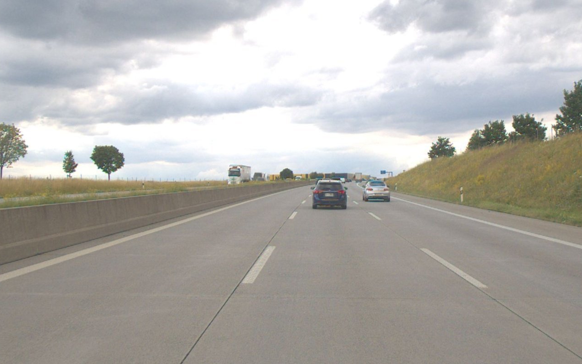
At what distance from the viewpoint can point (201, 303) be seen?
8989 millimetres

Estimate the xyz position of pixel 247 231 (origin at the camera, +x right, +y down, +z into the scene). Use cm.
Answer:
(-123, 135, 2122)

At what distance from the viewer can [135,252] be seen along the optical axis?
15033 mm

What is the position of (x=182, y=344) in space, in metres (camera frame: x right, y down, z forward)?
(-0.99, 1.41, 6.83)

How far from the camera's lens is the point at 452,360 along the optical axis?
615cm

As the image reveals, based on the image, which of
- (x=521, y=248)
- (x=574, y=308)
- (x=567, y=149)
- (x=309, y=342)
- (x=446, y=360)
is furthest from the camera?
(x=567, y=149)

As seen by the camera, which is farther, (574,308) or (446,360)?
(574,308)

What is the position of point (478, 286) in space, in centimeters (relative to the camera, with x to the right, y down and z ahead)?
(268, 142, 1040)

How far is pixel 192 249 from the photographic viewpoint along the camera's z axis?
16.0 meters

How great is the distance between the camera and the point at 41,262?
13.2 m

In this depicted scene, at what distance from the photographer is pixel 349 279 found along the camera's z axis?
36.7ft

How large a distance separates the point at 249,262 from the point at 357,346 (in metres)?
6.78

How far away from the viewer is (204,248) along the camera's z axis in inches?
639

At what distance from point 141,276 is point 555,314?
6316 millimetres

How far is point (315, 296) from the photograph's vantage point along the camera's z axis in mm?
9477

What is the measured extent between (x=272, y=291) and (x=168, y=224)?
1460cm

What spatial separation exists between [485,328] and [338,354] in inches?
75.1

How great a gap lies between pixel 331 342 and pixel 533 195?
134 feet

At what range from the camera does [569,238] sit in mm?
19120

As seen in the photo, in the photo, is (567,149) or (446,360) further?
(567,149)

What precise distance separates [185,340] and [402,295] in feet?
11.5

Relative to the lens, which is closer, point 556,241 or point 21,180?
point 556,241

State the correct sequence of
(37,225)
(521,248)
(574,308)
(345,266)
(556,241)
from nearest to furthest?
(574,308) < (345,266) < (37,225) < (521,248) < (556,241)
